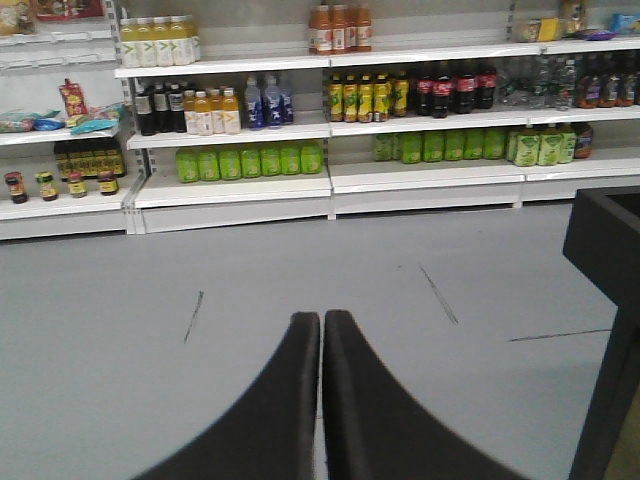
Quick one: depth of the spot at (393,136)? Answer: ~253 centimetres
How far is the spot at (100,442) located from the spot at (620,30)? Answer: ~268 centimetres
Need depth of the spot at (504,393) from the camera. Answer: ~134 centimetres
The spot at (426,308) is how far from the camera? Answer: ~169 centimetres
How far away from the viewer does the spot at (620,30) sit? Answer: ~234 centimetres
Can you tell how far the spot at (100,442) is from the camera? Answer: ~126 centimetres
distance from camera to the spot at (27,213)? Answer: ~222 centimetres
